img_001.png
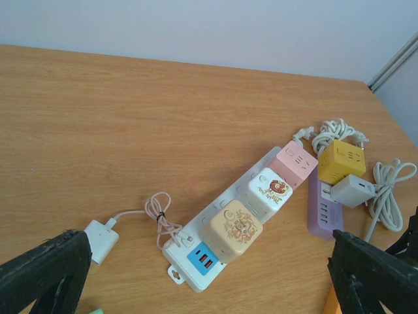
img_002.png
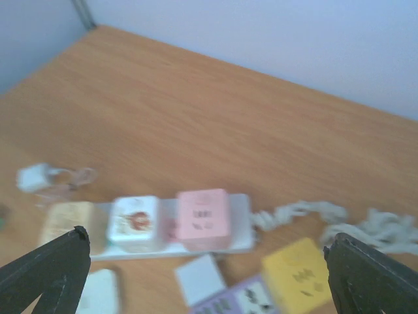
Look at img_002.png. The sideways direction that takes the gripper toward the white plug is left.
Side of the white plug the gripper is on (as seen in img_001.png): left
